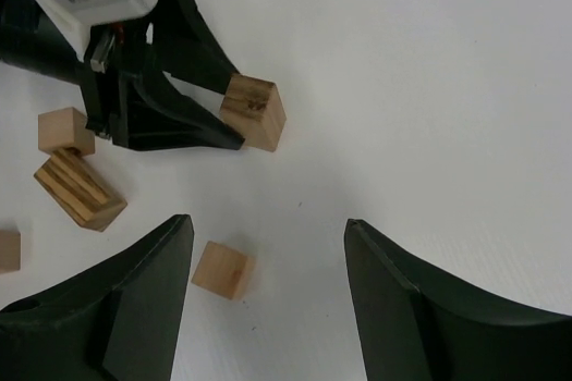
Q: If the wood block located at (251, 107) should be pushed away from the plain cube located at (60, 126), do the fingers go on its left or right side in the camera image?
A: left
Q: If something is placed just right of the wood block located at (251, 107) in the picture, is it on the side of the wood block located at (251, 107) that faces the plain cube located at (60, 126)?
A: no
